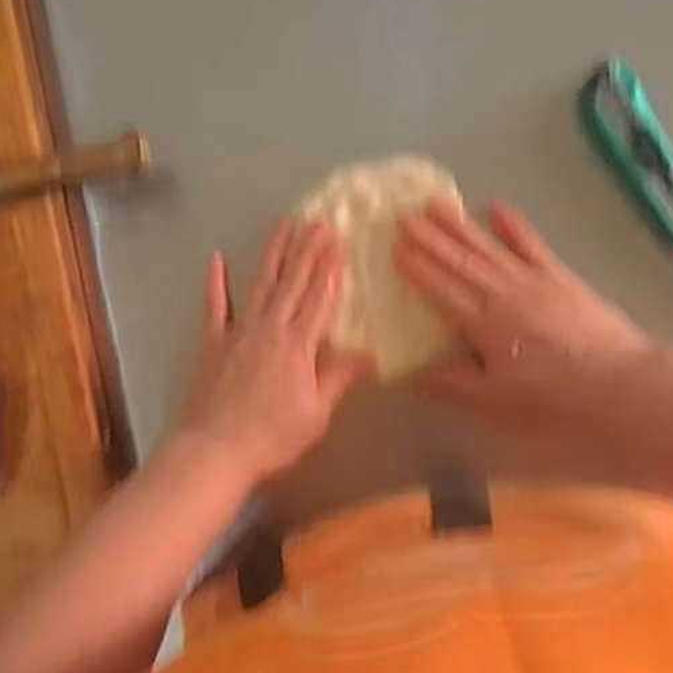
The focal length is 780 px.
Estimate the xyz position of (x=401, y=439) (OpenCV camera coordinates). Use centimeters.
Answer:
(4.7, 7.8, 63.5)

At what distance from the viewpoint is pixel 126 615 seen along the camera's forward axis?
0.38 meters

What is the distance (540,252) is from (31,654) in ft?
1.23

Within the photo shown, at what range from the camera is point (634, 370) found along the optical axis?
1.535 feet

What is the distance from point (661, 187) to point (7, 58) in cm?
44.9

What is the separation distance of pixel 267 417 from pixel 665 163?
0.991 feet

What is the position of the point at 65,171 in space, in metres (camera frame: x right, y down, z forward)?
(-0.180, -0.110, 0.487)

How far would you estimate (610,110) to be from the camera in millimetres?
513

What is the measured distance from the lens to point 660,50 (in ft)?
1.83

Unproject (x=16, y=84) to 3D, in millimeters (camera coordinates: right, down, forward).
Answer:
(-226, -178, 511)

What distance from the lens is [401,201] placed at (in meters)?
0.53

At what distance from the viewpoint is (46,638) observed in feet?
1.18

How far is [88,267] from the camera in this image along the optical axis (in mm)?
543

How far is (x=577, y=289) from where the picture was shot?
1.677 ft

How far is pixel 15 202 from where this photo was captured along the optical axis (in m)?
0.50
